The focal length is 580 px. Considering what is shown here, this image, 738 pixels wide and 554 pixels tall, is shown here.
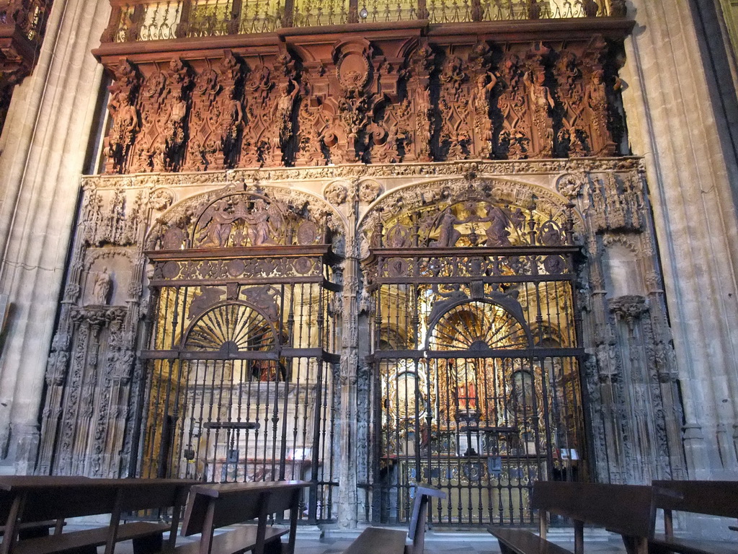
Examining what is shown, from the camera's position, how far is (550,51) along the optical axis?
10.1 m

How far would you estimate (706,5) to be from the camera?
29.7 ft

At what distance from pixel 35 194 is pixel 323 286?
16.3 ft

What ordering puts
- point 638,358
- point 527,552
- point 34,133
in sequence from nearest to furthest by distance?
point 527,552 < point 638,358 < point 34,133

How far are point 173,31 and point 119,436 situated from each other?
783 centimetres

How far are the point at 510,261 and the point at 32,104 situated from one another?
8217 millimetres

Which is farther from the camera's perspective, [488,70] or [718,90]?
[488,70]

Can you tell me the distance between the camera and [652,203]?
28.6 ft

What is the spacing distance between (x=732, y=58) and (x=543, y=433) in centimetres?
717

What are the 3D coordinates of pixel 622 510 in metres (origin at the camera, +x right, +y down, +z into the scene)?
(1.38, 1.27, 3.15)

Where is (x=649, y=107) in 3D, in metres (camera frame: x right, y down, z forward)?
(4.44, -2.68, 9.18)

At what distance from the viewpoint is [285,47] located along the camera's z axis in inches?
395

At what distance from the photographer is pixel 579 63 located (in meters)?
9.93

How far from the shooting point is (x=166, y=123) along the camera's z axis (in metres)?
10.2

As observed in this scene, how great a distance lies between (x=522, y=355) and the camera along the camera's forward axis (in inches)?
306

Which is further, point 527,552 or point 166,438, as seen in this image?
point 166,438

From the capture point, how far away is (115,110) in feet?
33.7

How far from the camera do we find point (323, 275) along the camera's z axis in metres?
9.21

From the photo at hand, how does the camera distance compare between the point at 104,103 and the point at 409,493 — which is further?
the point at 104,103

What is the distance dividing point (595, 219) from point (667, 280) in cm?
133

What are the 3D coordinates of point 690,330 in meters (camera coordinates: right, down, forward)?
(4.37, 0.72, 7.87)

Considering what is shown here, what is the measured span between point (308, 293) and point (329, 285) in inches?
173

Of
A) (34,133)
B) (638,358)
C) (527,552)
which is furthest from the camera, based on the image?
(34,133)
